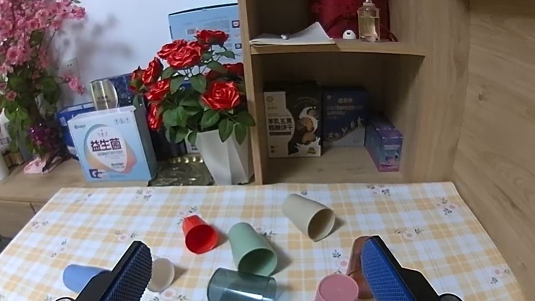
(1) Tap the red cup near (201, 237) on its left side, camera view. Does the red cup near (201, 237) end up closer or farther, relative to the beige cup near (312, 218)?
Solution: closer
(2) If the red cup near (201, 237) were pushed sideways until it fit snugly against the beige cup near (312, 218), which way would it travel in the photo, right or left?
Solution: right
